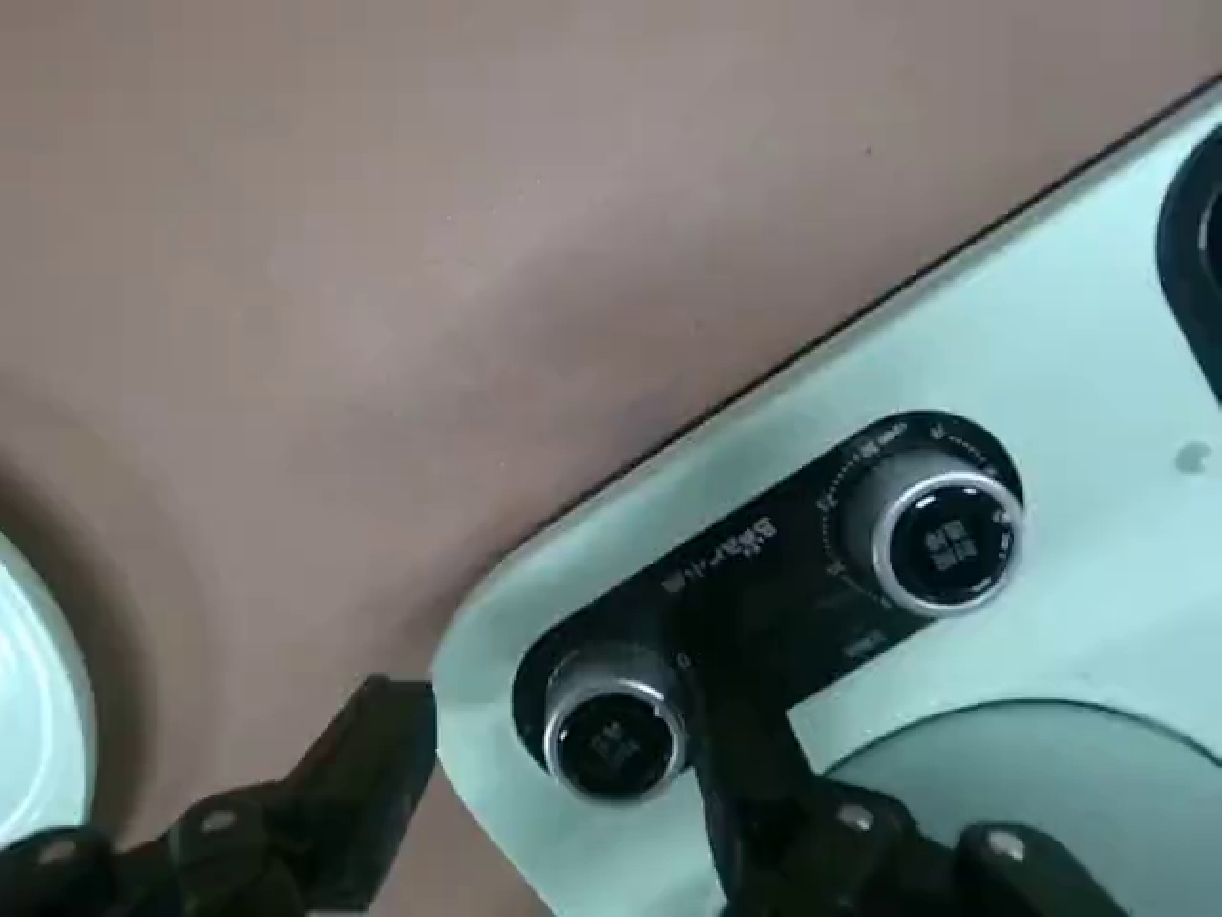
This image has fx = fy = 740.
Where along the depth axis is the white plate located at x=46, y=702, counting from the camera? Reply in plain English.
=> It's about 23.2 cm away.
